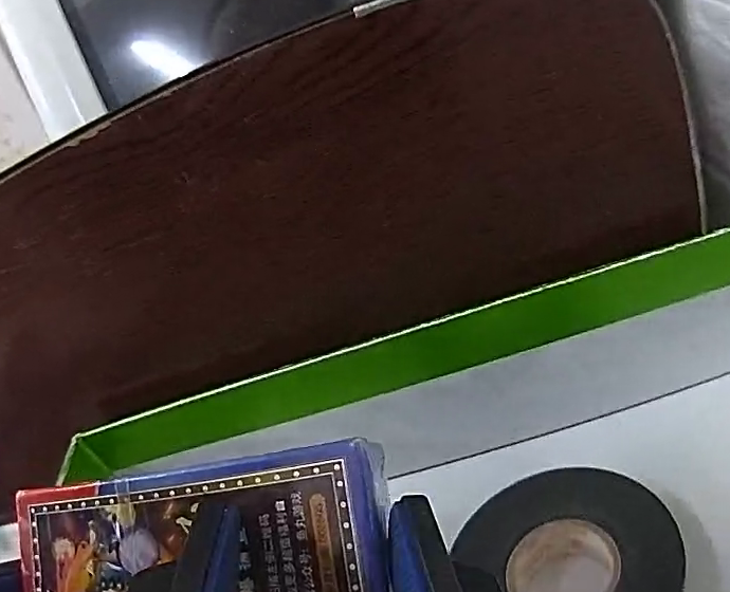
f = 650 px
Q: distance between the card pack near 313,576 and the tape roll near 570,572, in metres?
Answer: 0.10 metres.
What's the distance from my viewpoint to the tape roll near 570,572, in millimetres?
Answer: 177 millimetres.
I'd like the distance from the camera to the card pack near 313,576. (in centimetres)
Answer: 11 centimetres.
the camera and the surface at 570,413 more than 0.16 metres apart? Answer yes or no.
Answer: Yes.
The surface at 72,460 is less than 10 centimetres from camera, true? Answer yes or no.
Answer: No.
